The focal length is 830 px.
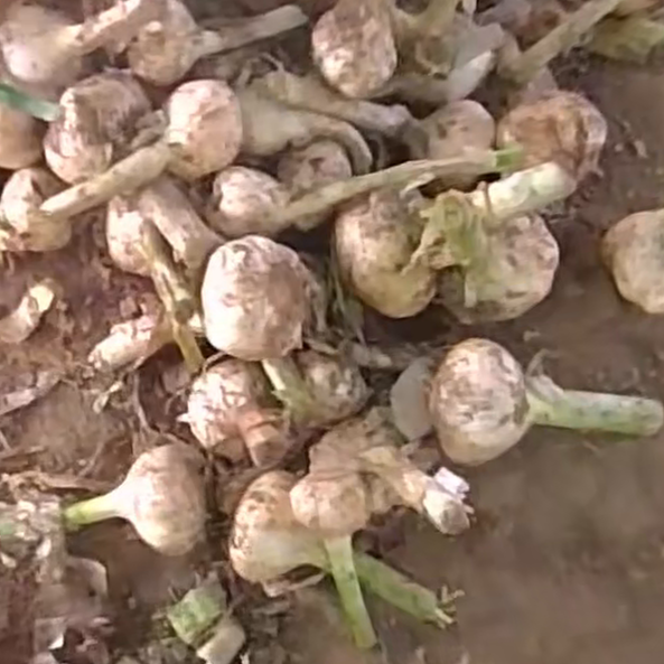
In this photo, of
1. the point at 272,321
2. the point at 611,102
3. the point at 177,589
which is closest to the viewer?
the point at 272,321

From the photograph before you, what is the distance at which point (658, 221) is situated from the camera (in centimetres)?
44.5

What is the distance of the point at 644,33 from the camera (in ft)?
1.665

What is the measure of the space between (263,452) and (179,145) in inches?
5.84

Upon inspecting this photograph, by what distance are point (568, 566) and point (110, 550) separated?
0.233 meters

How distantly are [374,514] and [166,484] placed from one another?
10.6cm

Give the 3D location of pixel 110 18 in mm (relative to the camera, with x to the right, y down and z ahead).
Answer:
(-102, -143, 377)

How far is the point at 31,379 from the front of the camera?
43.3cm

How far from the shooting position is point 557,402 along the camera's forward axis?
423mm

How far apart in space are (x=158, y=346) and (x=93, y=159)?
9.8 centimetres

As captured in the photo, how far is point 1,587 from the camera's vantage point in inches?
15.74

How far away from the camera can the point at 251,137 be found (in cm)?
41.5

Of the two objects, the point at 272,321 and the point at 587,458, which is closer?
the point at 272,321

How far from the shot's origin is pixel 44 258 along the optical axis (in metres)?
0.451

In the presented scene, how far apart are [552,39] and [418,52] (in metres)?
0.096

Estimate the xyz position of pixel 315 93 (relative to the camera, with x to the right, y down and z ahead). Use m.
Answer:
(-0.009, -0.116, 0.414)

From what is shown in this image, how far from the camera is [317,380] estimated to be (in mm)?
406

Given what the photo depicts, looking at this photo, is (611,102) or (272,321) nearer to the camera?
(272,321)

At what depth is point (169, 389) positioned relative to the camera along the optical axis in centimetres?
44.0

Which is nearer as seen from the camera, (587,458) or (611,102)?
(587,458)

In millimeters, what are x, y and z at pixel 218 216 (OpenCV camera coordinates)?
(-55, -56, 402)

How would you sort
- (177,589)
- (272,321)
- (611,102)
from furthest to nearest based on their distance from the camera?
(611,102) → (177,589) → (272,321)

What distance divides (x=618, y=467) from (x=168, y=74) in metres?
0.300
